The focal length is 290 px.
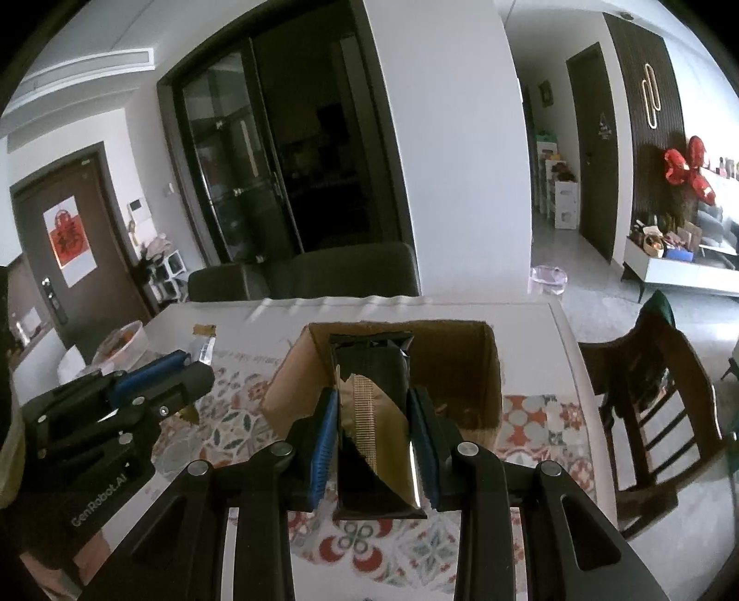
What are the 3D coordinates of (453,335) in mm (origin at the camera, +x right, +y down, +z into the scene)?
(92, 19, 321)

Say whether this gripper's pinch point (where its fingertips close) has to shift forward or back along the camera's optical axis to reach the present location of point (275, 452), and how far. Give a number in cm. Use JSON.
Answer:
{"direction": "back", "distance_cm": 5.6}

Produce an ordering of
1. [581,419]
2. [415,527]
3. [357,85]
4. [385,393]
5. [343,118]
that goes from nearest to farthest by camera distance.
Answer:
[385,393] → [415,527] → [581,419] → [357,85] → [343,118]

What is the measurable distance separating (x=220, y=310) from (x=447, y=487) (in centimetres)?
95.2

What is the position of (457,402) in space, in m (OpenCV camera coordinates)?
(0.116, 0.117, 0.376)

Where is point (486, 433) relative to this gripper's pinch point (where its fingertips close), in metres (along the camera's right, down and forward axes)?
(0.085, 0.052, 0.065)

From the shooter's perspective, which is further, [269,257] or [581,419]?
[269,257]

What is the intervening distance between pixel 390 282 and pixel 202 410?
1.740 feet

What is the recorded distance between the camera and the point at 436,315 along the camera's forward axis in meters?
0.59

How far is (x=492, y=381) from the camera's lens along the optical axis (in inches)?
10.45

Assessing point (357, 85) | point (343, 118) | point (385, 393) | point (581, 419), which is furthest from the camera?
point (343, 118)

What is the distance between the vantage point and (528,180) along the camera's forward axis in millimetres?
1038

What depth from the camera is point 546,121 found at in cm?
268.3

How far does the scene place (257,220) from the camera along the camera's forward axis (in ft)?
5.52

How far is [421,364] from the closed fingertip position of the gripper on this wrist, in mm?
237

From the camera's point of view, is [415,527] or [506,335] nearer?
[415,527]

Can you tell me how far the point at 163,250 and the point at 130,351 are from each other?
1.52 metres

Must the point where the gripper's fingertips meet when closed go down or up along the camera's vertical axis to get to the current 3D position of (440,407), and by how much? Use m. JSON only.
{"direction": "down", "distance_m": 0.087}

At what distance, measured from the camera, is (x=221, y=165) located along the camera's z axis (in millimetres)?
1496

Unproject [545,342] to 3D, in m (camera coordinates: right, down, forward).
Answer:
(0.313, 0.044, 0.451)

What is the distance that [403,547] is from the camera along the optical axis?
0.24 m

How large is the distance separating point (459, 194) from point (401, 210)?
0.29 m

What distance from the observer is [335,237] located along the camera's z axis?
5.471ft

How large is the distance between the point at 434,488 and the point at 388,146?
1.34 meters

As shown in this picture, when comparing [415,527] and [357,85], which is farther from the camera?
[357,85]

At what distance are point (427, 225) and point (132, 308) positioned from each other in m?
2.37

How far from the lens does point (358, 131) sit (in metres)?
1.28
